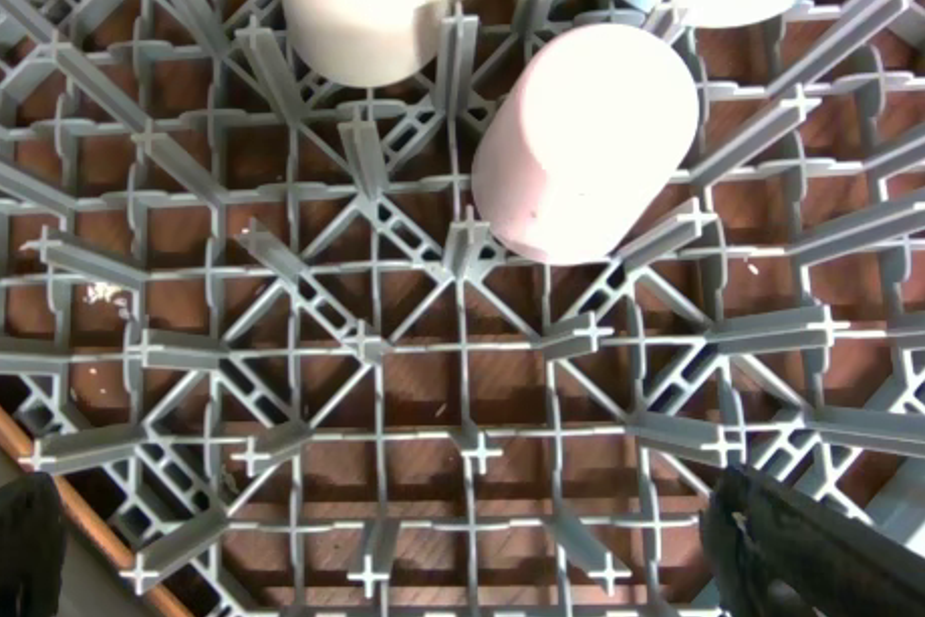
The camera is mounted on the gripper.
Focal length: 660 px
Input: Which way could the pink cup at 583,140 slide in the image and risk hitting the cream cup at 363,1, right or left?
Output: left
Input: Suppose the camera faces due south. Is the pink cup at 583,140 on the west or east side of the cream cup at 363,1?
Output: west
